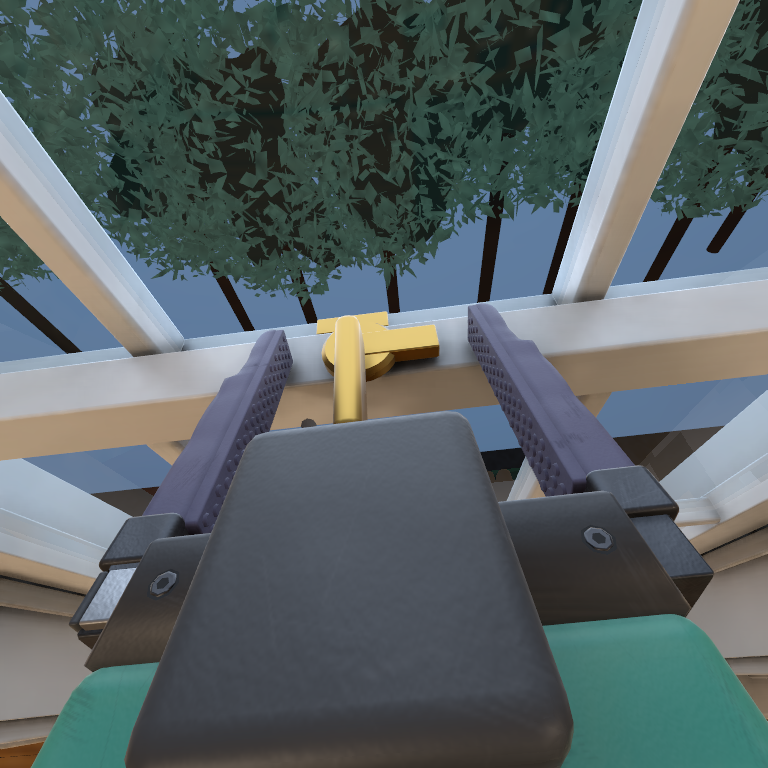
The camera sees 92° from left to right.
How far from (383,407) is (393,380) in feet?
0.070

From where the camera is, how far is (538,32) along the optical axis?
2.715 meters

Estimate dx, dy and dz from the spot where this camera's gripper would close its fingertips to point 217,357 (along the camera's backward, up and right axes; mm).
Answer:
(-13, -10, -78)

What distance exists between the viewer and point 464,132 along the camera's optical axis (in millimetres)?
3651

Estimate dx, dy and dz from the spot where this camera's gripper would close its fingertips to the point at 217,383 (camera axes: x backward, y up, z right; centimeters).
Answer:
(-0.3, -2.2, -7.3)

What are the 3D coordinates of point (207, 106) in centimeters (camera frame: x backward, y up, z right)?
(-305.4, 228.7, -145.5)

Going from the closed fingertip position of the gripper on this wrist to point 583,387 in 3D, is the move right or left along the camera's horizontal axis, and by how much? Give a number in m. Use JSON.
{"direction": "right", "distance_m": 0.100}

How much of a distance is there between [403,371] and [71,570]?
433 mm

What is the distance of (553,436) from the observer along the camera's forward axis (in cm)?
8.9

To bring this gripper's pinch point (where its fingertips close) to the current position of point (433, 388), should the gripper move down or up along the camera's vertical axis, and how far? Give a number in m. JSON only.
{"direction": "down", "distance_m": 0.025}

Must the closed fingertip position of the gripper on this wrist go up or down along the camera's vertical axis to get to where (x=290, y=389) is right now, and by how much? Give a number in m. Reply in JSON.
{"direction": "down", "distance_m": 0.025}

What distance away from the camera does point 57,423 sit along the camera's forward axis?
0.574 feet

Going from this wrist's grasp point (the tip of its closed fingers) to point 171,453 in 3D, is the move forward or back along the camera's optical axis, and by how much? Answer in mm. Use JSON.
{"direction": "forward", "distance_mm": 40}

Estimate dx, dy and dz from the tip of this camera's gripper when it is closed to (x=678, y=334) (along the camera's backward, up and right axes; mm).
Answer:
(8, -1, 130)

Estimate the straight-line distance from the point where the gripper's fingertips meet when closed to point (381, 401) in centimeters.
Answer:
3.3

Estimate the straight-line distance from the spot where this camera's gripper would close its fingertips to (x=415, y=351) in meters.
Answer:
0.020

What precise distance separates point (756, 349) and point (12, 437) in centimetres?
35.1

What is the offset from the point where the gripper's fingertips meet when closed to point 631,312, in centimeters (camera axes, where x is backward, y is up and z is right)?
(-0.3, 1.0, 11.7)

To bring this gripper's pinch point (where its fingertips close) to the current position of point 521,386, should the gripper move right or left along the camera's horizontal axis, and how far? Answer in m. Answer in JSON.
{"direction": "right", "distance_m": 0.043}

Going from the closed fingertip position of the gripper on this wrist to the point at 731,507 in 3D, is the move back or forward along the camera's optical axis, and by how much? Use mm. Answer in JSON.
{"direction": "forward", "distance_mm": 208}
